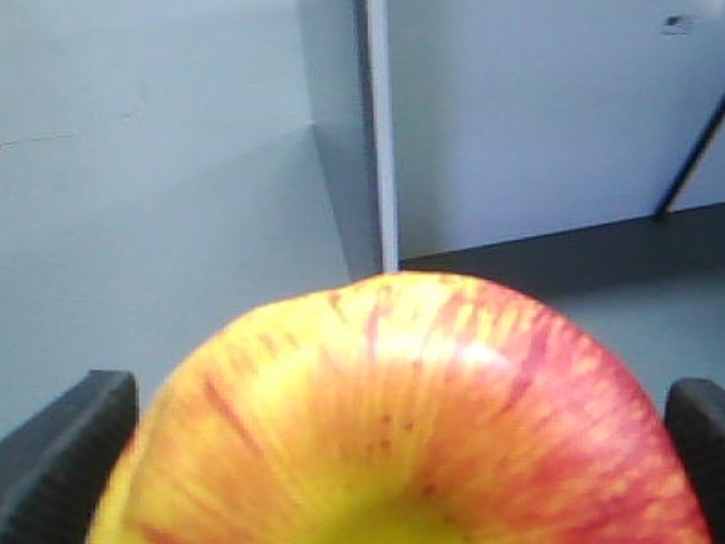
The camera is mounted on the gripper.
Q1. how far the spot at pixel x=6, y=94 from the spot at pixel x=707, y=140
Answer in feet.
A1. They're about 5.3 feet apart.

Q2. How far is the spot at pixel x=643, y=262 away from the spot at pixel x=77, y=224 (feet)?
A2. I'd say 3.8 feet.

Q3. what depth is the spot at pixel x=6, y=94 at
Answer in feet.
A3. About 7.2 feet.

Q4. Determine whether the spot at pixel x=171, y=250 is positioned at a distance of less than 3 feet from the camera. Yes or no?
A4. No

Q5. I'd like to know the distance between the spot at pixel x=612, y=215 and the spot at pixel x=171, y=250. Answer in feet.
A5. approx 2.9 feet

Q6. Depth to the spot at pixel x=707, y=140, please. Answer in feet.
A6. Roughly 5.3 feet.

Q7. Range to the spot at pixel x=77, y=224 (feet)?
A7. 6.2 feet or so.

